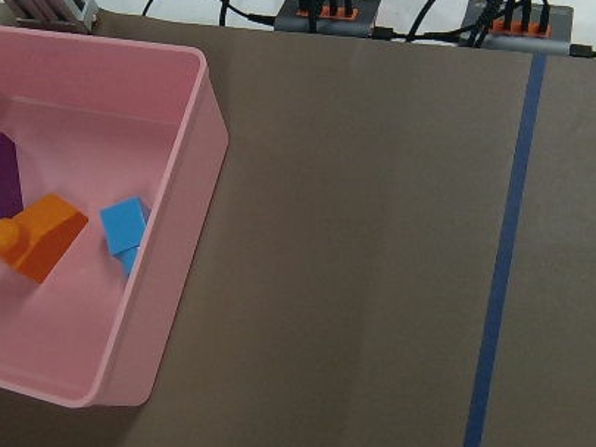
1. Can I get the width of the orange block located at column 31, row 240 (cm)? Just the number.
4.5
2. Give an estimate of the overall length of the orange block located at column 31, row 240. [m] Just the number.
0.064
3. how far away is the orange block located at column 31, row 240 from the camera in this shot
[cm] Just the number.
49.6
